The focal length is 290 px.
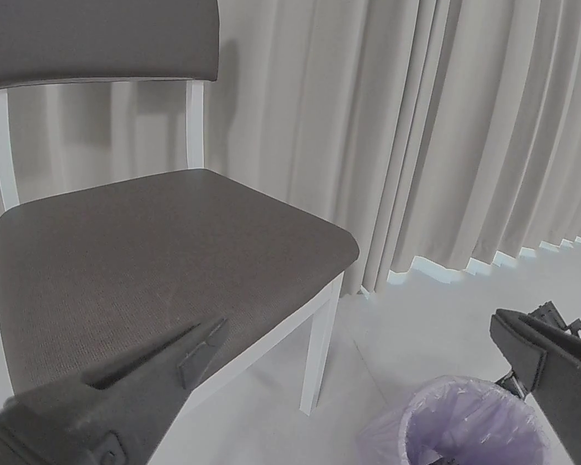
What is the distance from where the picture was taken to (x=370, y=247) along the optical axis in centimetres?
81.4

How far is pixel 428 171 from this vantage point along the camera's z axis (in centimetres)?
78.0

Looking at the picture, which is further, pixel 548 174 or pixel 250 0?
pixel 548 174

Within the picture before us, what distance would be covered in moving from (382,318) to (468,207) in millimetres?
480

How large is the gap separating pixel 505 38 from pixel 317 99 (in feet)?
2.15

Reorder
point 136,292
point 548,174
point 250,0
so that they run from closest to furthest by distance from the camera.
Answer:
1. point 136,292
2. point 250,0
3. point 548,174

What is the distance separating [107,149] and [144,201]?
0.34 metres

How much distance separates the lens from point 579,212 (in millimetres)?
1134

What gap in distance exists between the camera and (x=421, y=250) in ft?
3.38

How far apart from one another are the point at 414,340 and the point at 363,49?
80.6cm

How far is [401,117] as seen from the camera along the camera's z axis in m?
0.62

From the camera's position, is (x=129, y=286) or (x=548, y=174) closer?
(x=129, y=286)

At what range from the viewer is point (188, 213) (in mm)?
373

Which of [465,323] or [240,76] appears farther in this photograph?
[465,323]

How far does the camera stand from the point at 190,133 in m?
0.53

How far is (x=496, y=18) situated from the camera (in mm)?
556

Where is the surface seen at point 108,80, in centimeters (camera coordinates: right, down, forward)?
(-30.5, -22.6, 38.9)

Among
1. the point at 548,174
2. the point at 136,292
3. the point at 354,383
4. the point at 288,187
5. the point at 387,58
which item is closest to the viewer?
the point at 136,292

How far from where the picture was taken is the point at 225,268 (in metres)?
0.28

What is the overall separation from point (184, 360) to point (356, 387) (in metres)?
0.67

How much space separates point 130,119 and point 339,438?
770 mm

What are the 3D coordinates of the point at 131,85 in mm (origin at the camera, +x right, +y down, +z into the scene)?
(-331, -274, 499)

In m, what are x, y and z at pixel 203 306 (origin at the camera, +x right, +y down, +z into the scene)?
(-0.072, 0.061, 0.238)
